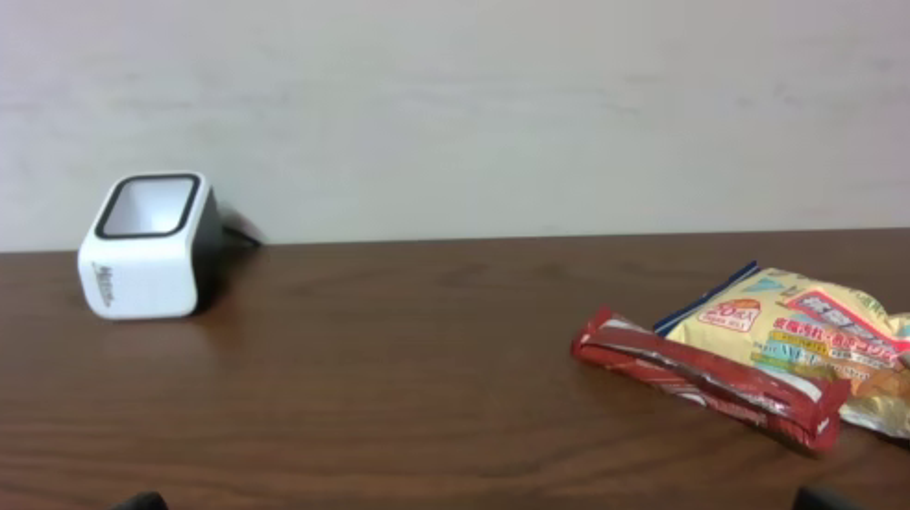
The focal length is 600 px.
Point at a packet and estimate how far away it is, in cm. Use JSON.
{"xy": [787, 405], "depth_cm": 33.0}
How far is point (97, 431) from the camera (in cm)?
36.0
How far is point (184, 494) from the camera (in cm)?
31.7
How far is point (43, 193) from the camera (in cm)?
56.9
